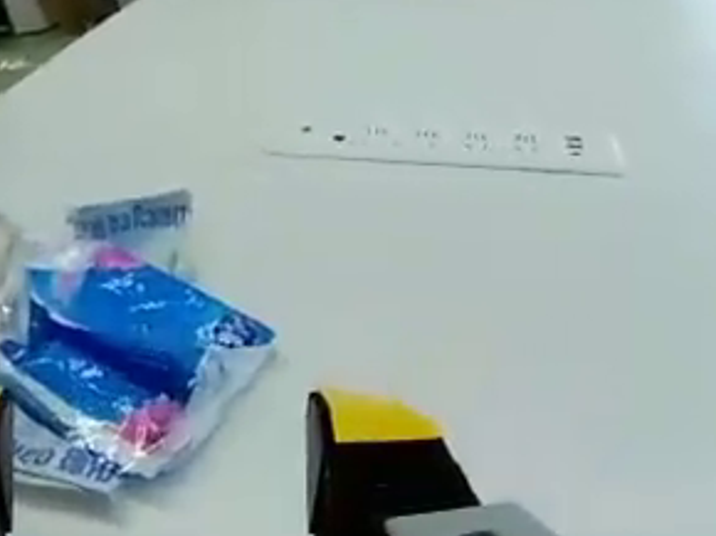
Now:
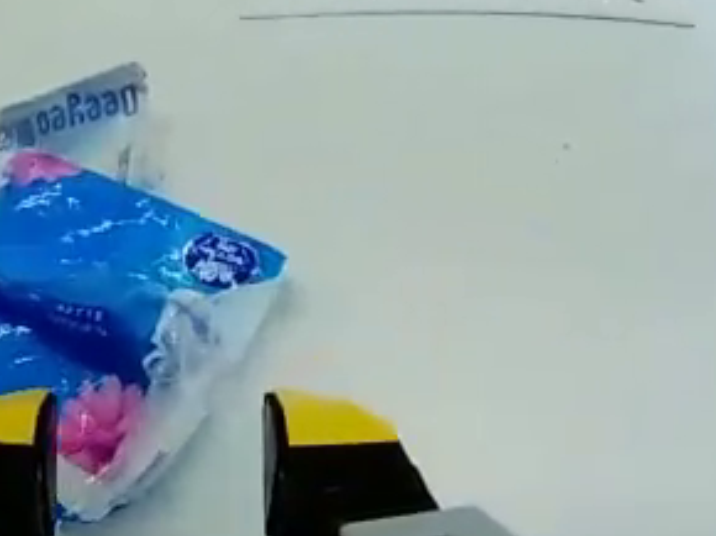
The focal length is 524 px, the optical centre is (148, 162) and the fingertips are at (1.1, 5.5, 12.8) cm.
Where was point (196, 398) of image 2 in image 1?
[215, 411]
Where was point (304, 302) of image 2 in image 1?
[287, 363]
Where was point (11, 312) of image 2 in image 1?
[98, 353]
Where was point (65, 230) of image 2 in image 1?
[133, 304]
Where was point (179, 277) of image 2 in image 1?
[208, 339]
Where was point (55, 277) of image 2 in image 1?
[130, 333]
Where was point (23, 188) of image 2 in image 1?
[105, 273]
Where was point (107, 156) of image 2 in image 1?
[162, 255]
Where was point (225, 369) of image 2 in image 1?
[234, 395]
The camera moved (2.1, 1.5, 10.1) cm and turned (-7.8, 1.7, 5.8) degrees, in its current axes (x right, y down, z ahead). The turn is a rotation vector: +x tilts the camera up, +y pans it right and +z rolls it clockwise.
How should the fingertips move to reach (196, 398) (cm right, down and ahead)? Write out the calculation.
Same point in image 1: (215, 411)
Lens distortion: too large to triangulate
Estimated depth ≈ 13.2 cm
Right of the camera ≈ 1.3 cm
Down from the camera ≈ 6.4 cm
Offset = (right, down, depth) − fingertips = (1.3, 6.4, 13.2) − (1.1, 5.5, 12.8) = (0.2, 0.9, 0.4) cm
Between the fingers? yes
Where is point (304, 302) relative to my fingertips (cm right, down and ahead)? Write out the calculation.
Same point in image 1: (287, 363)
Lens distortion: too large to triangulate
Estimated depth ≈ 16.2 cm
Right of the camera ≈ 5.1 cm
Down from the camera ≈ 4.6 cm
Offset = (right, down, depth) − fingertips = (5.1, 4.6, 16.2) − (1.1, 5.5, 12.8) = (4.0, -0.9, 3.4) cm
Between the fingers? no
